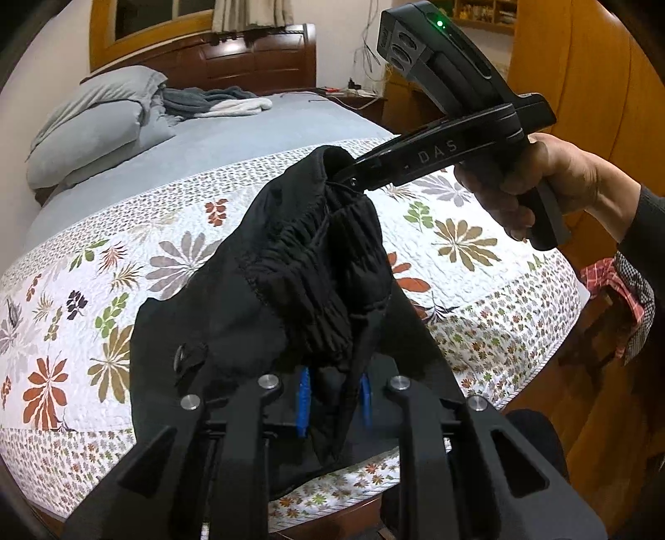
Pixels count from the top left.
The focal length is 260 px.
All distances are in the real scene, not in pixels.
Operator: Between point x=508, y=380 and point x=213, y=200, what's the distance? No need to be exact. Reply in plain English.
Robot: The direct distance between point x=508, y=380 and point x=213, y=200 works out to 67 cm.
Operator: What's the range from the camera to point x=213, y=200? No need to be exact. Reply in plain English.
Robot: In camera coordinates, point x=213, y=200 has a depth of 53 cm.
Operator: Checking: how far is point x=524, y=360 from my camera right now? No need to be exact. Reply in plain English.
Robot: The estimated depth of point x=524, y=360 from the camera is 29 cm.
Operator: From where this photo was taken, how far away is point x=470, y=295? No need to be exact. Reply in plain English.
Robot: The range from the camera to point x=470, y=295 is 35 cm.
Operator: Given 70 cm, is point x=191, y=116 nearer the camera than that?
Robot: no
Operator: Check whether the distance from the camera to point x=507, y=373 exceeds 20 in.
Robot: no
